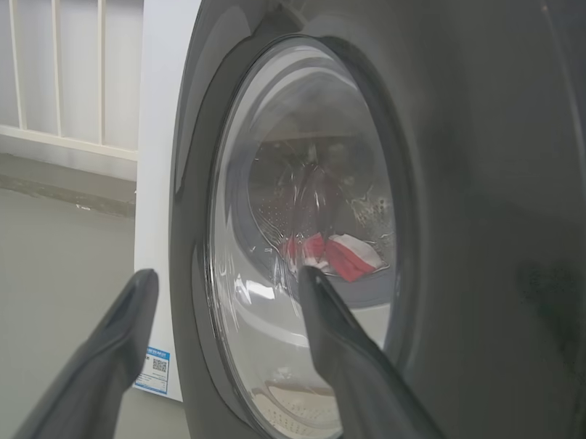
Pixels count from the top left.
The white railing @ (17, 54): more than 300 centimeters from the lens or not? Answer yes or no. no
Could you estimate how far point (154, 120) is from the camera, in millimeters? Depth: 452 millimeters.
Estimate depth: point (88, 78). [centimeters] The depth is 123.9 centimeters.
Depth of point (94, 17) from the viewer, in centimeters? 117.6 centimeters or so.
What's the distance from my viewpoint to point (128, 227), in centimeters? The camera is 130.4 centimeters from point (128, 227).
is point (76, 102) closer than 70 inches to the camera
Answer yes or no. yes
